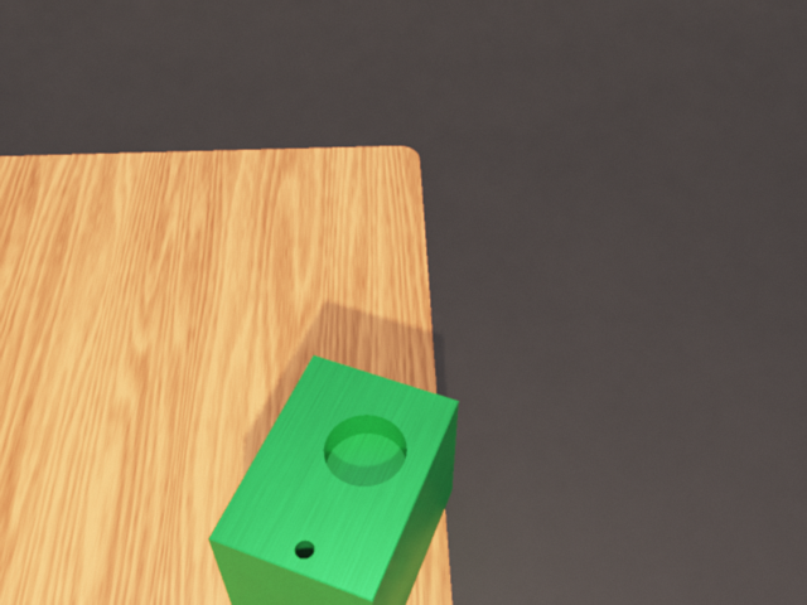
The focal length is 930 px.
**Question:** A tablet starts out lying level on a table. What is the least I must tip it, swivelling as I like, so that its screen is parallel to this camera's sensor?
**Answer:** About 41°.

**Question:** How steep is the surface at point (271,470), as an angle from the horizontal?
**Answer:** About 0°.

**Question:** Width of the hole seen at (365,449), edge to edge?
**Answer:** About 3.5 centimetres.

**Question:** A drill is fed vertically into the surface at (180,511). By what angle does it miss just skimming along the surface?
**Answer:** About 90°.

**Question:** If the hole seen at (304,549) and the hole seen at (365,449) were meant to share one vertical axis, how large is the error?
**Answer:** About 5.0 centimetres.

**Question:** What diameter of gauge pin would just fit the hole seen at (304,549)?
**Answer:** About 0.8 centimetres.

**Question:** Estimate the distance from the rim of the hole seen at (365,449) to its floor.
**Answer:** About 1.5 centimetres.

